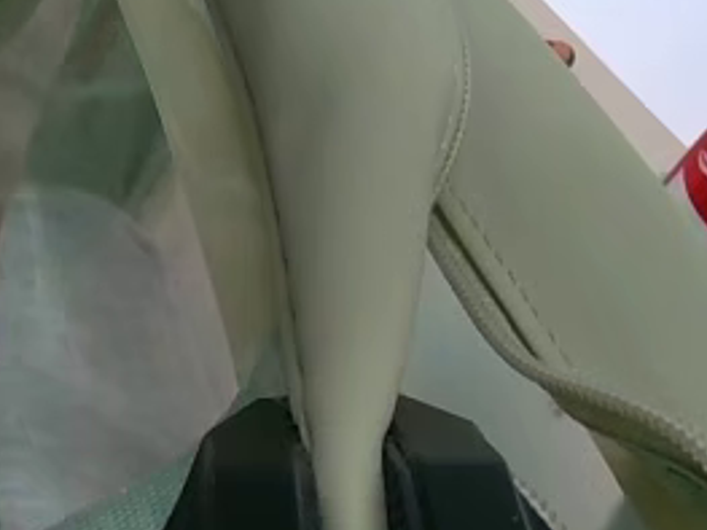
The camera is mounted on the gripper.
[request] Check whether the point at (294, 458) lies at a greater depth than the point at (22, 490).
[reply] nope
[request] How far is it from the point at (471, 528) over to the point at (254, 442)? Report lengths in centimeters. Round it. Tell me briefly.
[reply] Estimated: 2cm.
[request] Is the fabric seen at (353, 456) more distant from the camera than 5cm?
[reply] yep
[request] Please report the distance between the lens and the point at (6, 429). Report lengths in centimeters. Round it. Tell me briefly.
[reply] Approximately 19cm.
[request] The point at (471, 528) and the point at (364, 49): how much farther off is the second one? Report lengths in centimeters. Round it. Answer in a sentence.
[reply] My estimate is 4cm.
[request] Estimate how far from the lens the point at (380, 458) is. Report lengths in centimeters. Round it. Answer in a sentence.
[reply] It's roughly 8cm from the lens.
